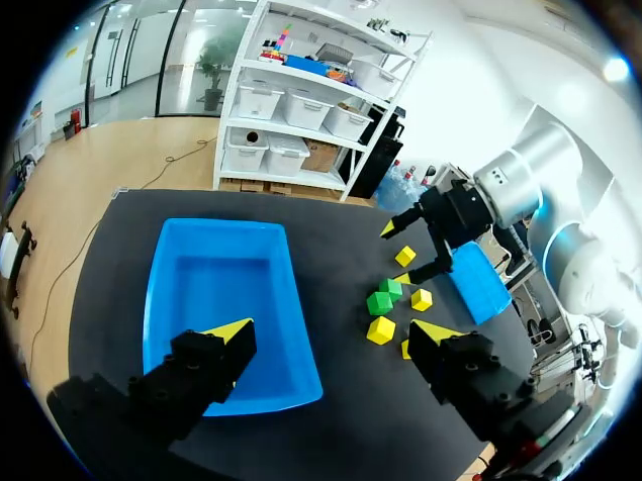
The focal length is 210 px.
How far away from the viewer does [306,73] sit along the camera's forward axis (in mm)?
1009

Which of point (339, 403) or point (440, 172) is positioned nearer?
point (339, 403)

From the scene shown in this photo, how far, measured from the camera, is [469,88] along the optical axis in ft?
5.04

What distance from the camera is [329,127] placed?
1456 millimetres

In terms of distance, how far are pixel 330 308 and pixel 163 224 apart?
321mm

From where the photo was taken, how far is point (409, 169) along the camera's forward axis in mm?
2249

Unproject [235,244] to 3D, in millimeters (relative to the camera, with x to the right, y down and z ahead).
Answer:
(-124, 5, 289)

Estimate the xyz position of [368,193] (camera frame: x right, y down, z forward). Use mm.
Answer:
(481, -482, 2100)

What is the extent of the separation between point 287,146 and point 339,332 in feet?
4.78

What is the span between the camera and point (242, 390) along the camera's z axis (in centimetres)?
19.3

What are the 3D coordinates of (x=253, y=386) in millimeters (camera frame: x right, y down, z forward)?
(-83, 173, 201)

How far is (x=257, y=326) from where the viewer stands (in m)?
0.26

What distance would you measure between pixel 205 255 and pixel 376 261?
0.32 meters

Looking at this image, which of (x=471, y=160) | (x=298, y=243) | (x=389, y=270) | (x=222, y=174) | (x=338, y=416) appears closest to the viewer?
(x=338, y=416)

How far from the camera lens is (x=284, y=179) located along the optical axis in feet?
5.19

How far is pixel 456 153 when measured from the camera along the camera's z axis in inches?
86.91

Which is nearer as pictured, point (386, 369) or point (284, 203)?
point (386, 369)

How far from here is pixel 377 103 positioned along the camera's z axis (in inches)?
49.91

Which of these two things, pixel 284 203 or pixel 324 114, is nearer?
pixel 284 203

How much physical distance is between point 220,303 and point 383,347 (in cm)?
25.4

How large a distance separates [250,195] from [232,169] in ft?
3.83

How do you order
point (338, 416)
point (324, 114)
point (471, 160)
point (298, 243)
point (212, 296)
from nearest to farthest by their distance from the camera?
1. point (338, 416)
2. point (212, 296)
3. point (298, 243)
4. point (324, 114)
5. point (471, 160)

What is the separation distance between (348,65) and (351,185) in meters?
1.06
